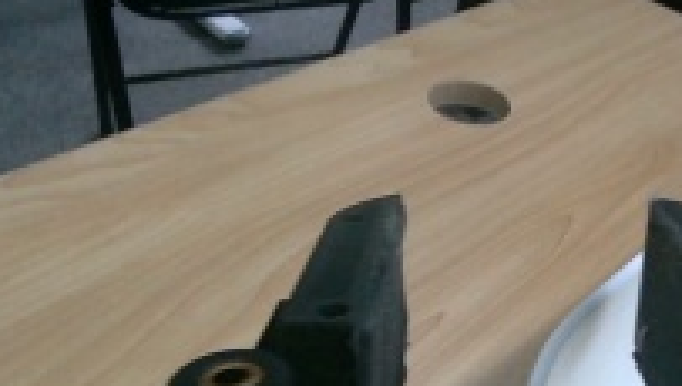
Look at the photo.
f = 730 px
I need to know: is the surface at [411, 186] nearer the camera than the surface at [75, 62] is? Answer: yes
How far is the surface at [280, 253] from me, looking through this camera? A rough figure will do. Answer: approx. 325 mm
the depth at the surface at [579, 135]? A rough figure will do. Answer: approx. 412 mm
